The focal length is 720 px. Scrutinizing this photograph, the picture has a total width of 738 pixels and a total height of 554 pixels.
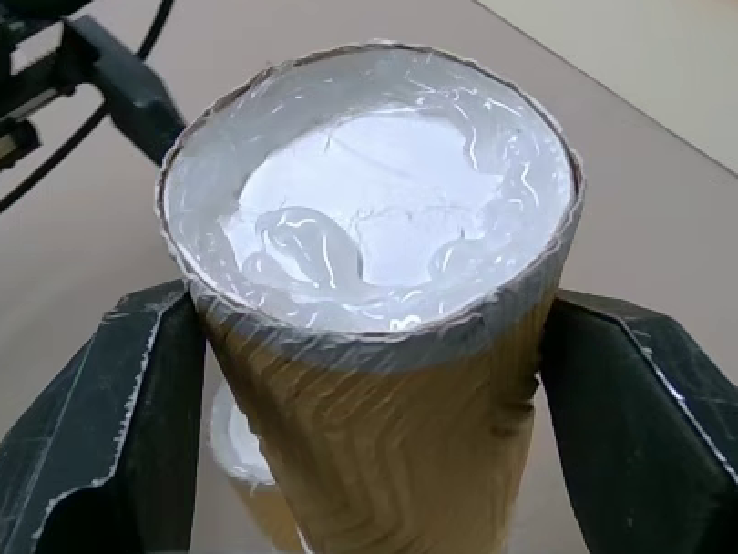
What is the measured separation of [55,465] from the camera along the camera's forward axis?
0.196 ft

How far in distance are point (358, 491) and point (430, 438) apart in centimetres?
1.4

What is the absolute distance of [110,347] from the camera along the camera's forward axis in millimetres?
76

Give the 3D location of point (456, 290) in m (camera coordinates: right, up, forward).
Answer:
(0.009, -0.001, 0.079)

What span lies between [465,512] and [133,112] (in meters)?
0.143

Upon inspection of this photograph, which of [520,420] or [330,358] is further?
[520,420]

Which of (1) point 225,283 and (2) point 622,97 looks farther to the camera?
(2) point 622,97

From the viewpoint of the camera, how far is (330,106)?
0.104 meters

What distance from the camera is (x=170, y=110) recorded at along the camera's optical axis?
0.192 meters

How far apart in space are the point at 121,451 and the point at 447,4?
18.88 inches

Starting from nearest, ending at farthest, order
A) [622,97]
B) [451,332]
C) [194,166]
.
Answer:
[451,332]
[194,166]
[622,97]

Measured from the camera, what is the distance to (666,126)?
1.236 feet

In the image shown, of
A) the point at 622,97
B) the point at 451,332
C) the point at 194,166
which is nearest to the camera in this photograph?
the point at 451,332

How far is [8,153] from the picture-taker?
0.726ft

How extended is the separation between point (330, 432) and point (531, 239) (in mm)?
33

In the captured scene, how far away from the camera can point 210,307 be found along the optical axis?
85 millimetres

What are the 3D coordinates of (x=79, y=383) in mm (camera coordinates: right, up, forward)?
(-28, -10, 69)

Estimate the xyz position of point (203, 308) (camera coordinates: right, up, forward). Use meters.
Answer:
(-0.020, -0.004, 0.088)

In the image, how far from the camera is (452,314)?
7.7 cm

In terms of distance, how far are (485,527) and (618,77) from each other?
35.5 cm

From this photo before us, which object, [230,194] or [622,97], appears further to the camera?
[622,97]

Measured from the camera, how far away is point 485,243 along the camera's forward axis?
0.084 metres

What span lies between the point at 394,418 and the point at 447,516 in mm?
25
